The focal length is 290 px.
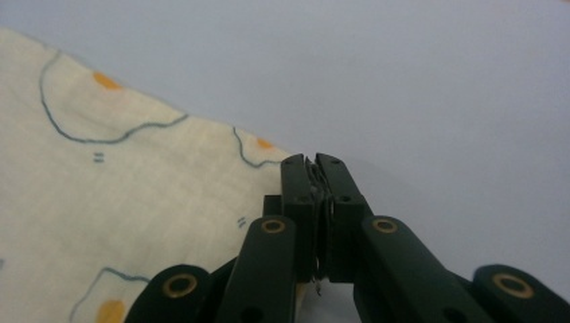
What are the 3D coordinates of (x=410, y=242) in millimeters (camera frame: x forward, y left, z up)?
(64, -28, -18)

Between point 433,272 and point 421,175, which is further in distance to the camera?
point 421,175

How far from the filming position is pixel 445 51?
15.0 cm

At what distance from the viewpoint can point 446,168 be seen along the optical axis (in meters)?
0.123

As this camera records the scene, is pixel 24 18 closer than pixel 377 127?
No

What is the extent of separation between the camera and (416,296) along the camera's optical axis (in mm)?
50

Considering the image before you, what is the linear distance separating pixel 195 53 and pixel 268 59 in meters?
0.040

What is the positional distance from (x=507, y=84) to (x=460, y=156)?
0.050m

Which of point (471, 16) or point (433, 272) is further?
point (471, 16)

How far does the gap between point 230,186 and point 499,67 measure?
0.143 metres

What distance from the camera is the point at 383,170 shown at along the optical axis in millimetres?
124

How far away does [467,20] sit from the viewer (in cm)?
15.9

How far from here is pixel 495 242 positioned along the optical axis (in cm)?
11.0

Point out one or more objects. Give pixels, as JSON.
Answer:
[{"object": "cloth", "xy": [121, 202]}]

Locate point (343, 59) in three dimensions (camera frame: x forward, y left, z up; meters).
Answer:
(0.150, -0.030, 0.052)

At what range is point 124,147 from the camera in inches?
5.11

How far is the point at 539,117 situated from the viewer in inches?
5.20

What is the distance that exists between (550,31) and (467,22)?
0.136ft
